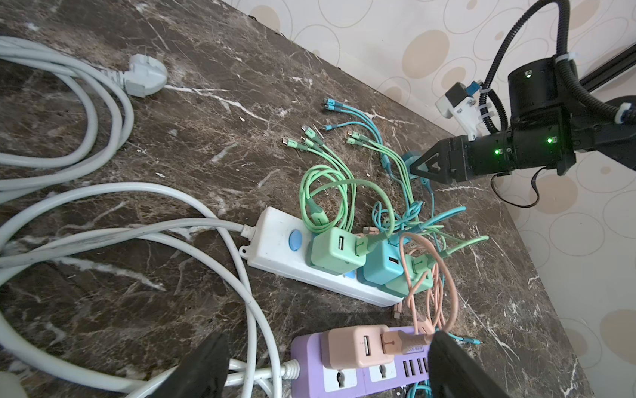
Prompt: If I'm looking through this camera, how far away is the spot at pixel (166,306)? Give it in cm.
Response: about 19.6 centimeters

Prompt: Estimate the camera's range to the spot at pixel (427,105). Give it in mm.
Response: about 681 millimeters

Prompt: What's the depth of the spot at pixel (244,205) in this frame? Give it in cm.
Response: about 26.9 centimeters

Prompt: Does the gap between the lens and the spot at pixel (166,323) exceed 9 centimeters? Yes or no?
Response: yes

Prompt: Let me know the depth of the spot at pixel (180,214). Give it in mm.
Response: about 231 millimeters

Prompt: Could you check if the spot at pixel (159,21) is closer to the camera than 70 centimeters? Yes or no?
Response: yes

